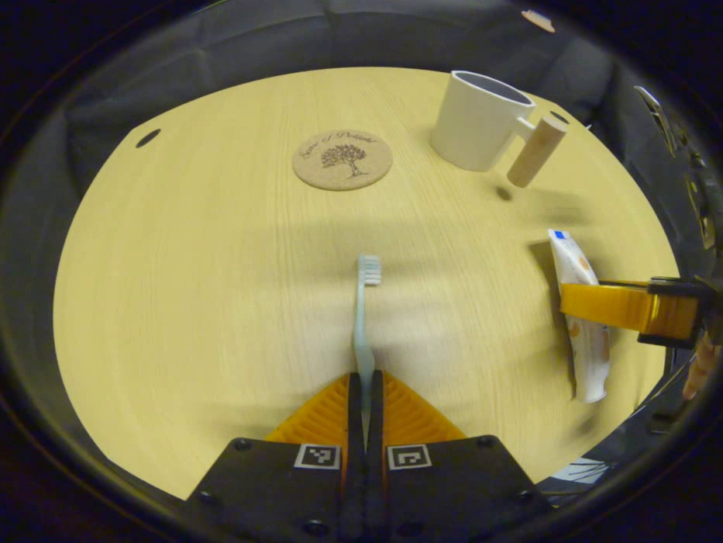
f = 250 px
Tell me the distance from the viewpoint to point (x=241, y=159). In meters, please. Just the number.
0.212
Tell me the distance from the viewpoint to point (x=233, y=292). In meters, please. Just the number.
0.162
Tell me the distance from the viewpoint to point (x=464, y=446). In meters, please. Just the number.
0.061
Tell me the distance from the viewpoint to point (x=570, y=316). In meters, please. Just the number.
0.147
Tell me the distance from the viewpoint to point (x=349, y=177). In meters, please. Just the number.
0.198
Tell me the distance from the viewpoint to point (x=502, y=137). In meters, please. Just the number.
0.158
